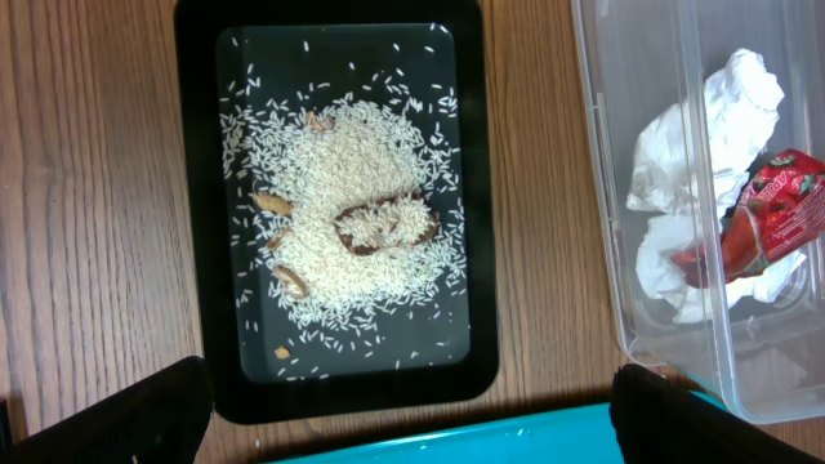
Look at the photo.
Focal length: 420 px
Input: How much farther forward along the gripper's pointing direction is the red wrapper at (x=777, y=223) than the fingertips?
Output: 0.204 m.
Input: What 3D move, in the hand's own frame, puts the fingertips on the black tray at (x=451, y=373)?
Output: Right by 0.028 m, down by 0.159 m and forward by 0.165 m.
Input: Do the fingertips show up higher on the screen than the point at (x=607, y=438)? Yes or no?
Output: Yes.
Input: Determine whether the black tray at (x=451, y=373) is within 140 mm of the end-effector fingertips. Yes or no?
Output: No.
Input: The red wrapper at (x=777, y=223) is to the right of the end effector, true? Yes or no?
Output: Yes.
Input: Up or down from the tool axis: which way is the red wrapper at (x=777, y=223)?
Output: Down.
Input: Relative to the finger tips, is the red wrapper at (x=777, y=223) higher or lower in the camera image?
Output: Higher.
